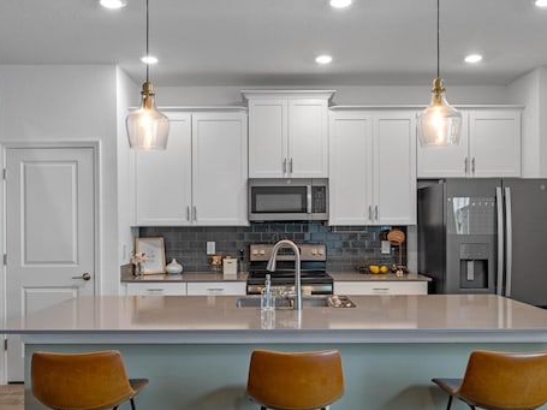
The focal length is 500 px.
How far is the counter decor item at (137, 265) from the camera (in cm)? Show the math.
Edge pixels: (138, 252), (136, 276)
Actual span ≈ 21.5 cm
Apparent span = √((138 − 136)² + (276 − 252)²) = 24 px
Depth = focal length × actual span ÷ apparent span = 500 × 21.5 ÷ 24 = 447.9 cm
